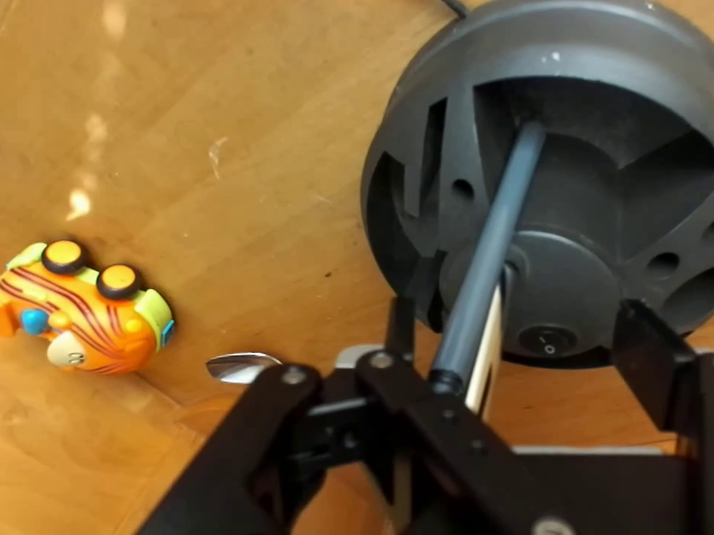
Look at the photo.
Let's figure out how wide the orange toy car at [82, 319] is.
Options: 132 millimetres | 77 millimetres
77 millimetres

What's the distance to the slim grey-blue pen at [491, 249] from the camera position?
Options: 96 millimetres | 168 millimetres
168 millimetres

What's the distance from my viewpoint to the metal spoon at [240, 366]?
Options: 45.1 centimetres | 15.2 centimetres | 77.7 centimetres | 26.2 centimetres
45.1 centimetres

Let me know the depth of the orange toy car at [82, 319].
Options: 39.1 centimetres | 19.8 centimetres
39.1 centimetres

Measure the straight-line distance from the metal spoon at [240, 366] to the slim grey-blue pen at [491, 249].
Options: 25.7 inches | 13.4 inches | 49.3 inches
13.4 inches

